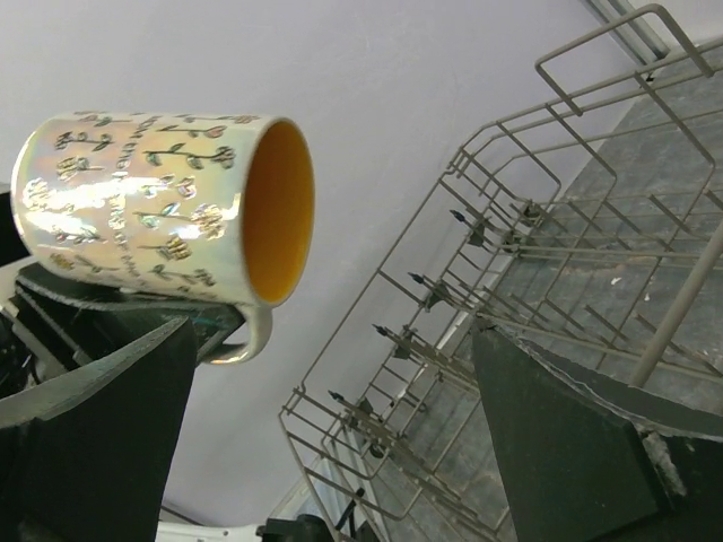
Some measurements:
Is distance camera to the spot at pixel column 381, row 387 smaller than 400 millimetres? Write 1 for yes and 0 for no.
0
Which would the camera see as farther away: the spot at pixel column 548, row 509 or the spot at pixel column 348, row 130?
spot at pixel column 348, row 130
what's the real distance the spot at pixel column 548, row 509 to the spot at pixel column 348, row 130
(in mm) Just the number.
636
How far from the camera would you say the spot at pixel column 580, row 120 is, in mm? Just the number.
747
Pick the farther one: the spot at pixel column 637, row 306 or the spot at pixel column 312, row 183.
spot at pixel column 637, row 306
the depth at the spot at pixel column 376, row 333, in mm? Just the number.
771
